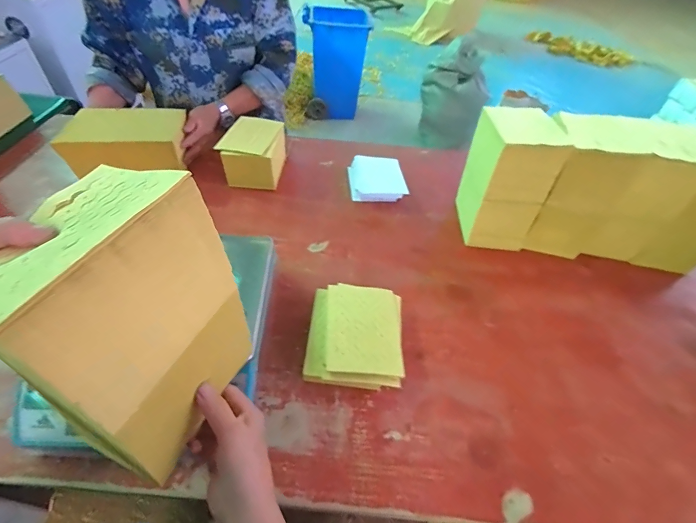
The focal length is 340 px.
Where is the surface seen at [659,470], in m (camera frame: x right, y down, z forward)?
(0.426, 0.286, 0.488)

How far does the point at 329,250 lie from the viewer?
716 millimetres

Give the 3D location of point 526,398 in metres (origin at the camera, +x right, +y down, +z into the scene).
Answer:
(0.274, 0.211, 0.541)

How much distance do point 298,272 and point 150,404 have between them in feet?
1.29

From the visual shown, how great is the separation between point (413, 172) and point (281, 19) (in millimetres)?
527

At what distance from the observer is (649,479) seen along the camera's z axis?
481 mm

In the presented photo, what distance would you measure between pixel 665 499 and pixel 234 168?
90.7 centimetres

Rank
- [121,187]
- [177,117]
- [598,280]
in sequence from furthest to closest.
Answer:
1. [177,117]
2. [598,280]
3. [121,187]

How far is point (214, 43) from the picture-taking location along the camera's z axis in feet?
2.76

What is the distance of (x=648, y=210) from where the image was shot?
654mm

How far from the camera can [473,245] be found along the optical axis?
74.0 centimetres

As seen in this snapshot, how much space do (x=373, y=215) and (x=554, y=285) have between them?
1.303 feet

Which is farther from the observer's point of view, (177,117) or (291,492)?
(177,117)

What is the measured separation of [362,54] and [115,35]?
1979 mm

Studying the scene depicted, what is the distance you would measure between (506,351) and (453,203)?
37.8cm

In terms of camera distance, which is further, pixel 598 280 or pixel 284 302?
pixel 598 280

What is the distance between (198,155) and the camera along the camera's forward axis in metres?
0.88

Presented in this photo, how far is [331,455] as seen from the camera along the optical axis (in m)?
0.46

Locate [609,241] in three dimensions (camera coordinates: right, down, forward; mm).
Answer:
(529, -41, 712)

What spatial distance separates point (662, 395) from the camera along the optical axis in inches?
21.95

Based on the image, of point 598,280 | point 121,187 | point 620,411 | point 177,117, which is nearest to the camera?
point 121,187

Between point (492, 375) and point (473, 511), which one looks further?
point (492, 375)

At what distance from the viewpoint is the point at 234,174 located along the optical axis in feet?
2.58
